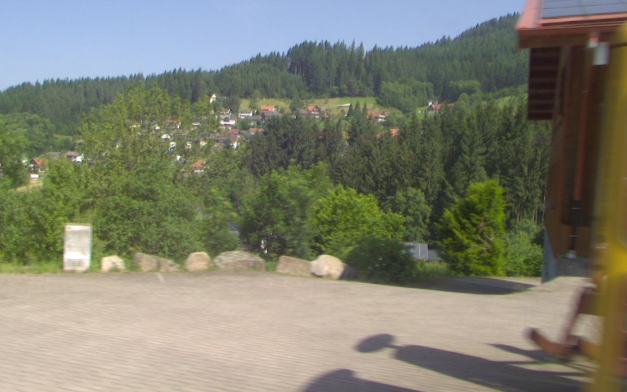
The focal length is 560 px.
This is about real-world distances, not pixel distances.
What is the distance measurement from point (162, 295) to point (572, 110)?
1191cm

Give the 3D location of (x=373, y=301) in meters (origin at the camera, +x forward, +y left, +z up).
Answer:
(10.56, -1.07, -1.88)

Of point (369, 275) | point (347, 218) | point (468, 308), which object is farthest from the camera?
point (347, 218)

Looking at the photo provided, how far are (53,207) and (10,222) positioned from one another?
373 centimetres

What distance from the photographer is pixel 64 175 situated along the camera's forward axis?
76.0 feet

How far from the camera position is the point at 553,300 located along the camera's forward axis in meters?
11.7

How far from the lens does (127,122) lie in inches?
1266

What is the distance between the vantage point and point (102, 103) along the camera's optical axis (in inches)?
1367

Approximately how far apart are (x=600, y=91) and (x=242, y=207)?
26.6 meters

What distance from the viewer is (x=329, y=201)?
3244 cm

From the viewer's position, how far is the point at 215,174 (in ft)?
112

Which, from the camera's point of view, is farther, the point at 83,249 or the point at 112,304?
the point at 83,249

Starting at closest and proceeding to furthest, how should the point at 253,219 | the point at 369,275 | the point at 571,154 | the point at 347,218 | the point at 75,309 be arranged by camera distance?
the point at 75,309 < the point at 571,154 < the point at 369,275 < the point at 347,218 < the point at 253,219

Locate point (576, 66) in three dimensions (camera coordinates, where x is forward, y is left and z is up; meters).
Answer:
(15.93, -6.84, 3.28)

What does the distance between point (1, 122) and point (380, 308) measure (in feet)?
55.4

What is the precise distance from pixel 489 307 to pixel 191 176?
31184mm

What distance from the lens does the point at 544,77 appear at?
1058 inches

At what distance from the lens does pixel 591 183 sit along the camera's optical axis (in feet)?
52.1

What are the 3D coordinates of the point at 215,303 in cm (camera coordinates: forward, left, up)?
(928, 166, -173)

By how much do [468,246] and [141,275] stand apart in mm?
27966

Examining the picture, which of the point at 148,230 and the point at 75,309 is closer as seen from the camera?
the point at 75,309

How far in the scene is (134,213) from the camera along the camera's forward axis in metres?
28.8
